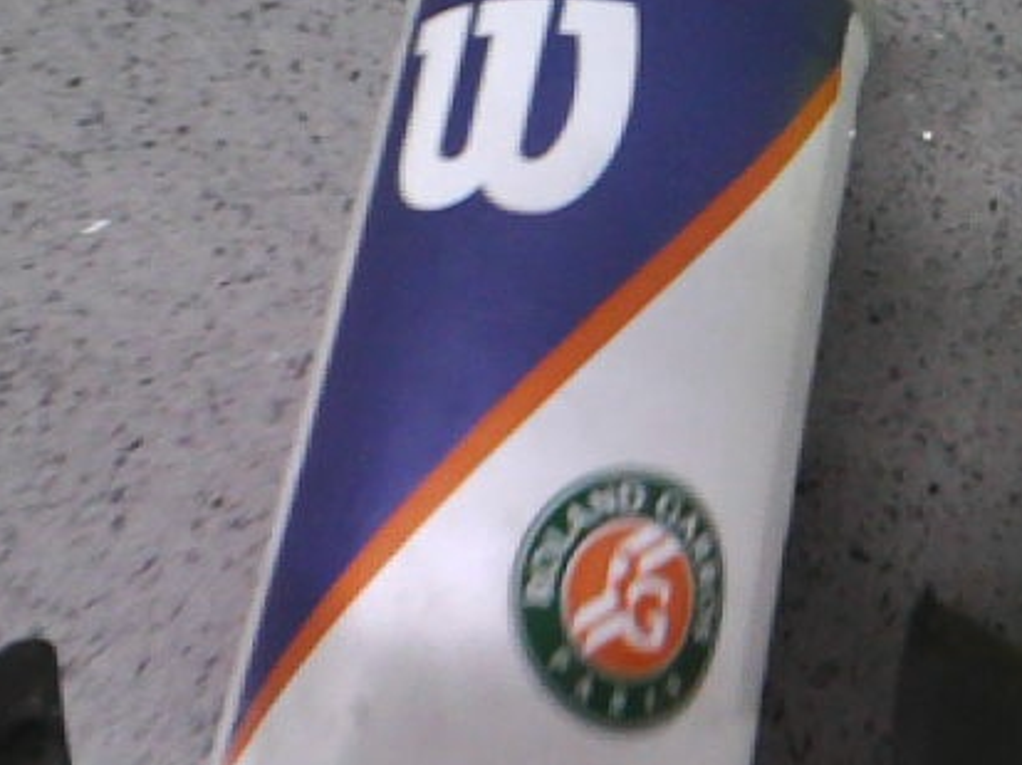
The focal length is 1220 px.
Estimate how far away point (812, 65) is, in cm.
16.9
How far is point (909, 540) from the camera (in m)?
0.21
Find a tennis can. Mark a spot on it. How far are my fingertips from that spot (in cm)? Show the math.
Where the fingertips would meet: pixel (491, 714), depth ~ 11.7 cm
Tennis can: pixel (481, 761), depth ~ 14.1 cm
Ahead = object depth - fingertip depth = 14.1 - 11.7 = 2.4 cm
Right of the fingertips ~ -0.1 cm
Down from the fingertips ~ 1.2 cm
Straight-line distance = sqrt(ahead**2 + right**2 + down**2) = sqrt(2.4**2 + (-0.1)**2 + 1.2**2) = 2.7 cm
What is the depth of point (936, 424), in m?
0.21
